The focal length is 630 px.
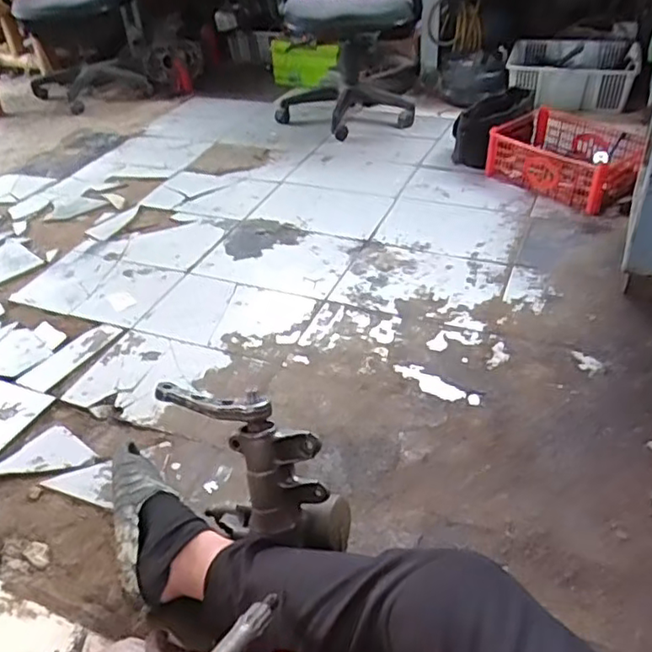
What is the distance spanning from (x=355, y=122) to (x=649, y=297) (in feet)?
3.56

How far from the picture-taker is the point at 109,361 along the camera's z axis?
1.35 meters

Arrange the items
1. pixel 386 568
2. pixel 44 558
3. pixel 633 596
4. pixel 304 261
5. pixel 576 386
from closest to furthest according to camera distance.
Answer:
pixel 386 568, pixel 633 596, pixel 44 558, pixel 576 386, pixel 304 261

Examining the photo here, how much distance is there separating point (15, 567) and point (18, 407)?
34.7 centimetres

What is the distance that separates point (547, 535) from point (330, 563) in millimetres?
381

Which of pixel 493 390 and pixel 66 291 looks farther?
pixel 66 291

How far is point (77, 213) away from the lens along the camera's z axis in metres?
1.79

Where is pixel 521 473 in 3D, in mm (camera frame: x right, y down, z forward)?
(327, 248, 1061)

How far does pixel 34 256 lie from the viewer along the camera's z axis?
5.410 feet

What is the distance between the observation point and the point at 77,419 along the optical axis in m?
1.24

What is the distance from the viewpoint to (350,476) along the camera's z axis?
109.7 cm

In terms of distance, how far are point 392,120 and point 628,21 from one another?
2.464 feet

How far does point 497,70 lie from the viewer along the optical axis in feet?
5.26

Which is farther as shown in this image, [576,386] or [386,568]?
[576,386]

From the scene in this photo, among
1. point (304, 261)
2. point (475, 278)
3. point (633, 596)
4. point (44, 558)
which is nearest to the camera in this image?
point (633, 596)

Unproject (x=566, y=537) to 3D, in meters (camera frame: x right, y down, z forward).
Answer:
(0.365, 0.321, 0.960)

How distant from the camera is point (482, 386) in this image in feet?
4.01

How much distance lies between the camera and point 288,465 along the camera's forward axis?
87.9 cm

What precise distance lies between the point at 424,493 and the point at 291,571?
1.083 feet

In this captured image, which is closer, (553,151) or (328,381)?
(328,381)

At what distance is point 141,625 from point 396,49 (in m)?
1.71

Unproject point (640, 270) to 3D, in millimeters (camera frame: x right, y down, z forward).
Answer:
(543, -95, 1092)

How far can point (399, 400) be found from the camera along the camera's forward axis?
1.23 m
